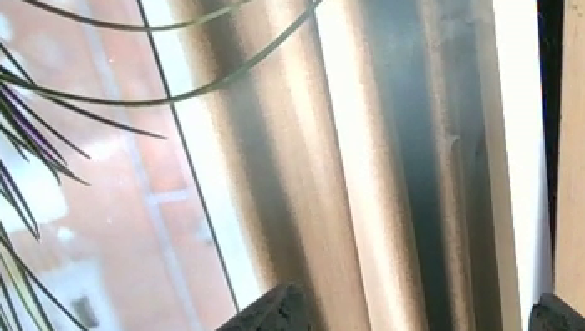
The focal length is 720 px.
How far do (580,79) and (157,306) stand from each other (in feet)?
0.58

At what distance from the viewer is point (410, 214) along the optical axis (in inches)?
10.65

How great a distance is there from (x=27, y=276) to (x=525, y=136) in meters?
0.18

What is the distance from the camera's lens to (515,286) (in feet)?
0.98

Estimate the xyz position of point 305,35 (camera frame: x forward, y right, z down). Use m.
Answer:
(0.238, 0.005, -0.041)

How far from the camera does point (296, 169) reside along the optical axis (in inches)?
9.93

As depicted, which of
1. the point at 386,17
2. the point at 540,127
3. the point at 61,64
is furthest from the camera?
the point at 540,127

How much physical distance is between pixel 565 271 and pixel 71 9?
218mm

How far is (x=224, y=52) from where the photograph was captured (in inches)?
9.16

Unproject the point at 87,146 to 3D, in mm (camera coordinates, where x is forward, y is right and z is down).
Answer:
(231, -60, -5)

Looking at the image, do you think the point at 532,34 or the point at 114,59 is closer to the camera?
the point at 114,59

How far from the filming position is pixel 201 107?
0.776 ft

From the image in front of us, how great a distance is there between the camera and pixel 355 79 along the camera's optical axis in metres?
0.25

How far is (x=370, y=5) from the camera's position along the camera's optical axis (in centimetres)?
24.0

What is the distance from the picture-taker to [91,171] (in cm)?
23.4

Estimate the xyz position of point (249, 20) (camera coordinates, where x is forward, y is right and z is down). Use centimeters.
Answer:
(23.2, -1.2, -4.4)

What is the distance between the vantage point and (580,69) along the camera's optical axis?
270 millimetres

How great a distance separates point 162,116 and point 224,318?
0.08m

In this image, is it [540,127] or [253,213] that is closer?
[253,213]

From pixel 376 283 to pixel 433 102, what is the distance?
73mm

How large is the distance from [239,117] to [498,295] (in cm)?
13.7

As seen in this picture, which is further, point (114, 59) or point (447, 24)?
point (447, 24)

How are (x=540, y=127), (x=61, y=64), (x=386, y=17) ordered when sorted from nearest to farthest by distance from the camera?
1. (x=61, y=64)
2. (x=386, y=17)
3. (x=540, y=127)
